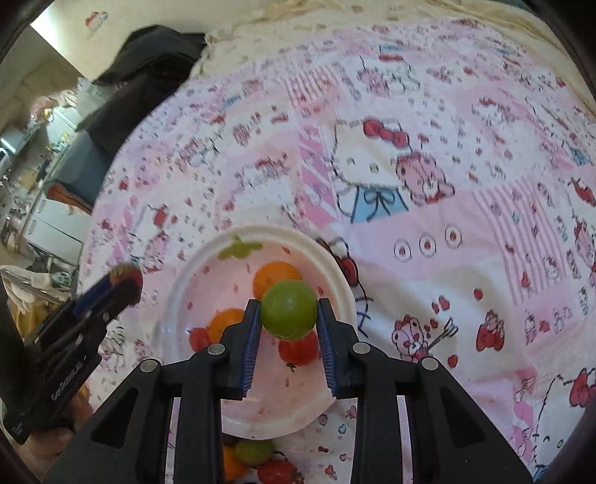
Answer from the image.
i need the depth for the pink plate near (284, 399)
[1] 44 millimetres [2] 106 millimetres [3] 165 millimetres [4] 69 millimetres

3

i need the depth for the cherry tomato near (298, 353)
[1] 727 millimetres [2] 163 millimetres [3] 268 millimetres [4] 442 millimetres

2

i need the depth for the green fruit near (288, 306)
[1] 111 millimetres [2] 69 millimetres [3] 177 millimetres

1

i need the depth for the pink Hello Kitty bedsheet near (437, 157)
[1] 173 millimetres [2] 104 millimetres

1

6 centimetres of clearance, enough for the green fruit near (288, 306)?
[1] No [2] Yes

2

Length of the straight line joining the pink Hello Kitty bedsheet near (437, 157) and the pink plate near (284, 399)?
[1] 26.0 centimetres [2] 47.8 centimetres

1

